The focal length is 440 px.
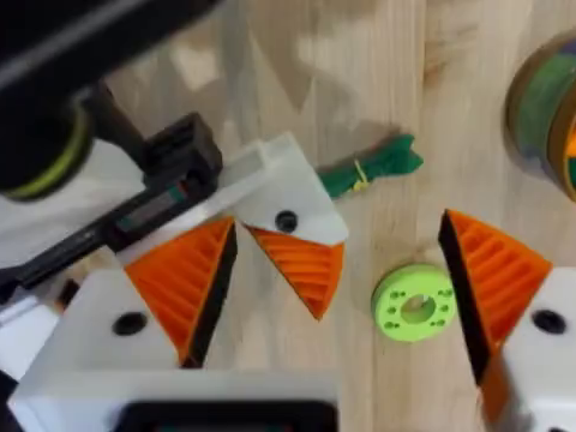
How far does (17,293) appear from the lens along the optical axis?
197 millimetres

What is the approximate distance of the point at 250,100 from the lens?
35.1cm

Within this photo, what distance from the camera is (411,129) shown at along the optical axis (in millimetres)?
375

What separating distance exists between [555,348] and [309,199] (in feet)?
0.368

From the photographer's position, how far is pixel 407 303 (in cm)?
45.8

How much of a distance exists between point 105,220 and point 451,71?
302 mm

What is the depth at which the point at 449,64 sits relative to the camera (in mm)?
353

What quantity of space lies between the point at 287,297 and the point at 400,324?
0.120 meters

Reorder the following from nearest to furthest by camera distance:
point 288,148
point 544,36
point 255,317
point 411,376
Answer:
point 288,148, point 544,36, point 255,317, point 411,376

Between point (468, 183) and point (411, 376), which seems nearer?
point (468, 183)

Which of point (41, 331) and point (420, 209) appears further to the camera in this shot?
point (420, 209)

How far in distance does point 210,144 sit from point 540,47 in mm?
316

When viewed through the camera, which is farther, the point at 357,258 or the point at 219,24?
the point at 357,258

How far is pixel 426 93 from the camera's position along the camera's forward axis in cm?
36.2

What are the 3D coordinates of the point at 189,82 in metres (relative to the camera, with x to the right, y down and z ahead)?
(-0.075, -0.102, 0.342)

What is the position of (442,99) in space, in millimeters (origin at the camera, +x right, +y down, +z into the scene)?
(132, -101, 365)

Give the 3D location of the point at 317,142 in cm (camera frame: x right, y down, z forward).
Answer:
(2.5, -6.3, 37.2)

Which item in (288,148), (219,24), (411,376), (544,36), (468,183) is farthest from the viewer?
(411,376)

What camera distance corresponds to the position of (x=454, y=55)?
1.148 ft

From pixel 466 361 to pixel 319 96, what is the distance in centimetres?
36.5

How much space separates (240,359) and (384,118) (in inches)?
11.34

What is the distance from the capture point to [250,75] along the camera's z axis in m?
0.343

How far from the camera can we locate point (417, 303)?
0.458m
